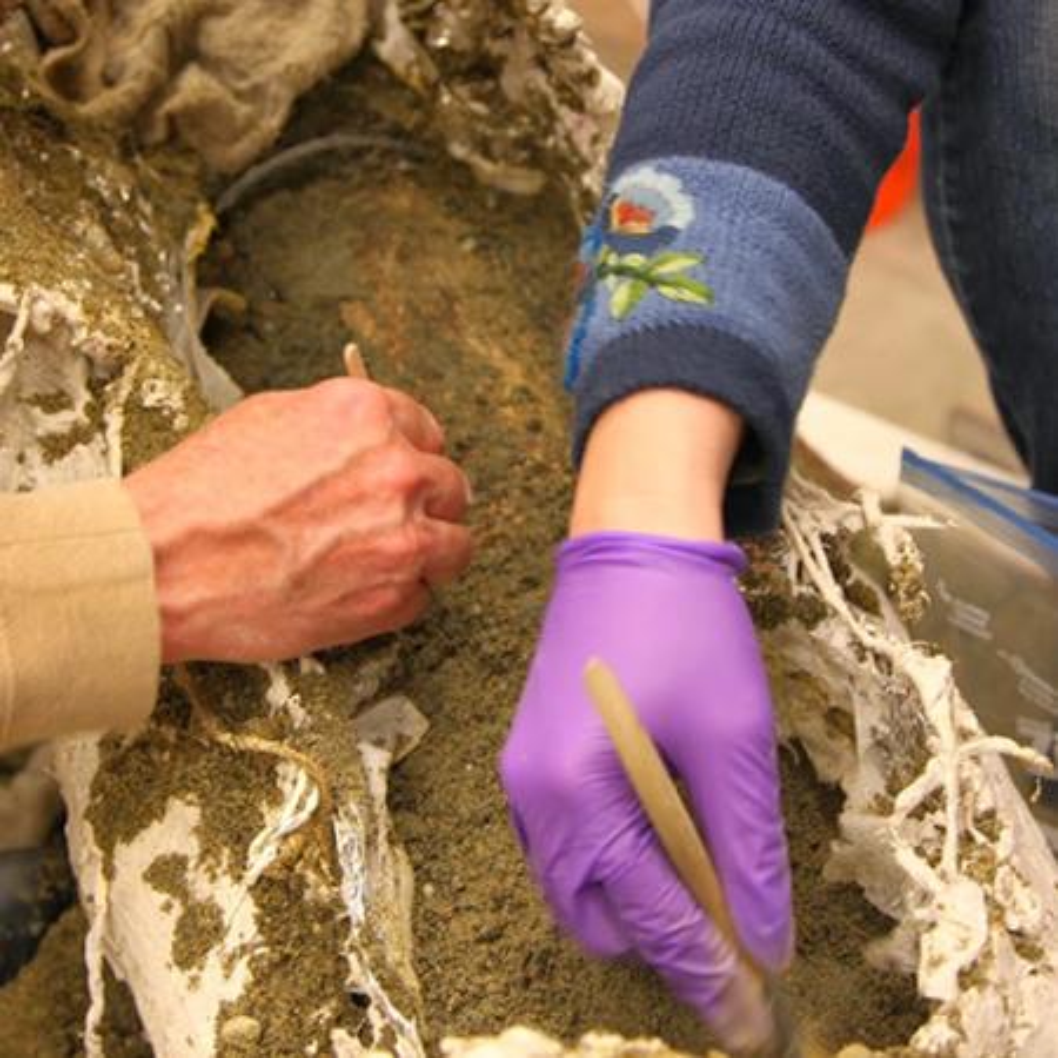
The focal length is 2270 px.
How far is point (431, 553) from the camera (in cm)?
87.6
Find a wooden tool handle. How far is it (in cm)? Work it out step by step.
Pixel: (661, 802)
Endpoints: (588, 661), (758, 976)
Size in the image = sqrt((758 - 588)^2 + (976 - 661)^2) = 358 px
Actual size: about 11.5 cm
Depth = focal length * actual size / size in the image = 2270 * 11.5 / 358 = 72.9 cm
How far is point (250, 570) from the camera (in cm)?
84.5
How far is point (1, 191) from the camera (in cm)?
92.5
